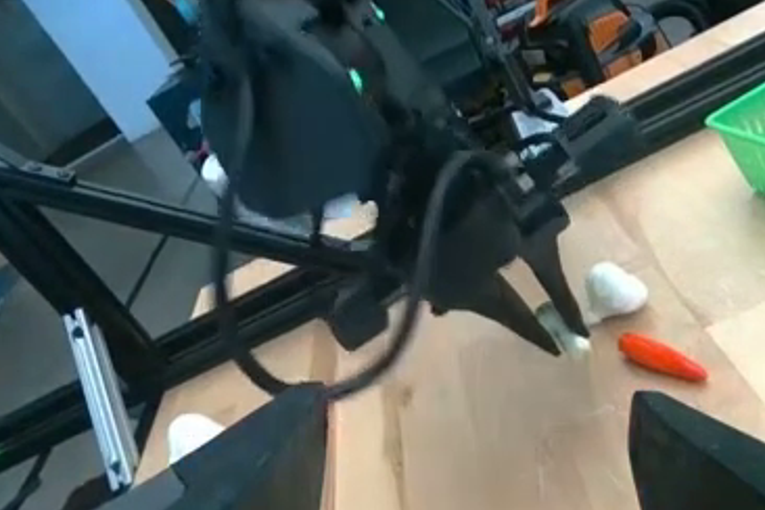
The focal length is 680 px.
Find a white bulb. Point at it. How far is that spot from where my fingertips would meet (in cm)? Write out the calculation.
Where the fingertips would meet: pixel (484, 410), depth ≈ 10.9 cm
White bulb: pixel (615, 293), depth ≈ 39.9 cm
Ahead = object depth - fingertip depth = 39.9 - 10.9 = 29.0 cm
Right of the fingertips ≈ 10.5 cm
Down from the fingertips ≈ -1.9 cm
Straight-line distance = √(ahead² + right² + down²) = √(29.0² + 10.5² + (-1.9)²) = 30.9 cm
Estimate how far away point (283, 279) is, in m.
0.642
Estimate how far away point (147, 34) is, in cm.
434.8
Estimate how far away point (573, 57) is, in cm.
199.1
